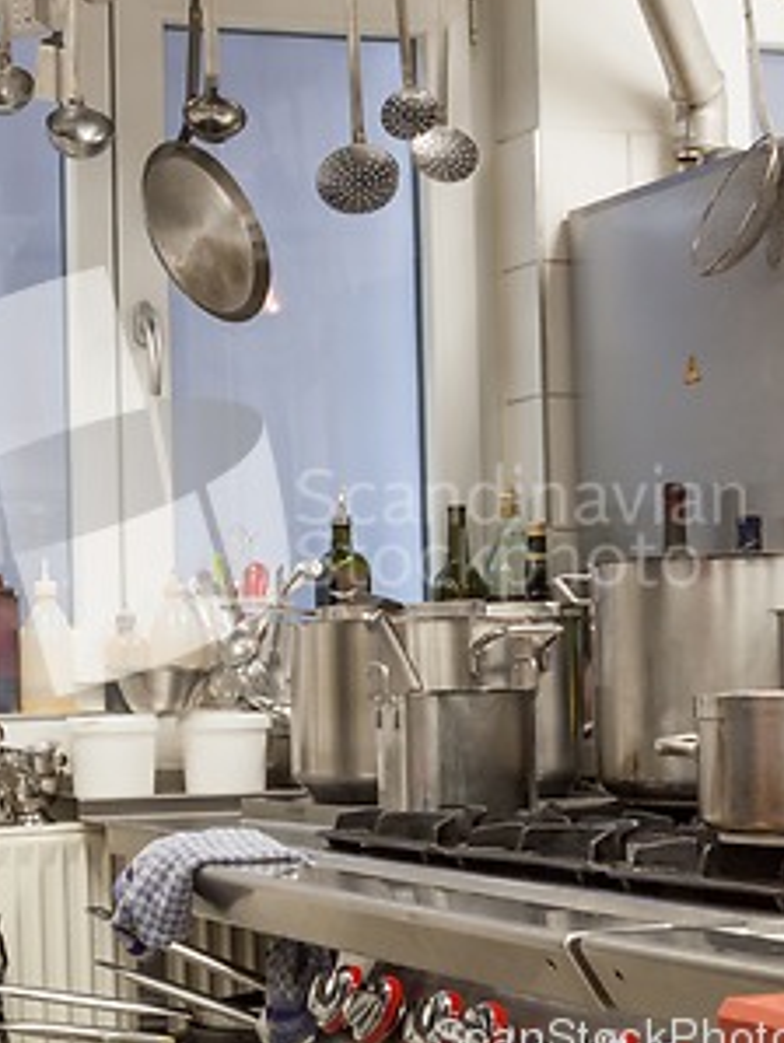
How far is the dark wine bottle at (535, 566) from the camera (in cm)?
332.8
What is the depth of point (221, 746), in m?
3.256
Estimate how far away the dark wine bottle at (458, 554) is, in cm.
347.3
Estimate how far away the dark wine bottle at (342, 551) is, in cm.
343.7
